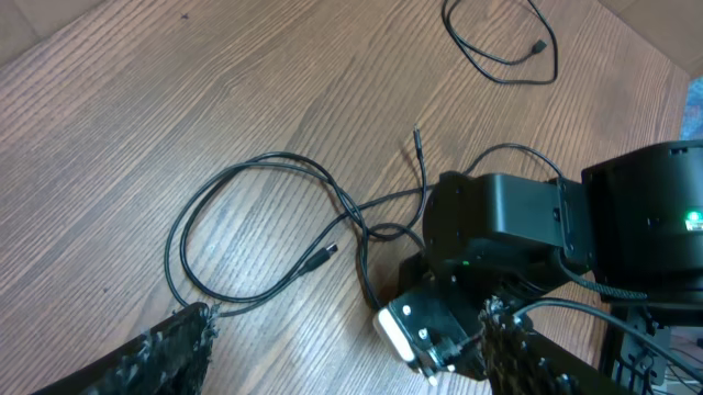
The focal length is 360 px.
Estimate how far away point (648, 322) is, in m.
0.454
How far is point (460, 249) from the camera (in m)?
0.208
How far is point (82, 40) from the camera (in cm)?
38.4
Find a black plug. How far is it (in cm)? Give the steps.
Location: (321, 257)
Edge pixels: (300, 272), (335, 245)
Size in the image = sqrt((335 - 300)^2 + (272 - 245)^2) = 44 px
Physical size: about 4.7 cm
Distance from the camera = focal length * physical size / size in the image = 360 * 4.7 / 44 = 38.5 cm
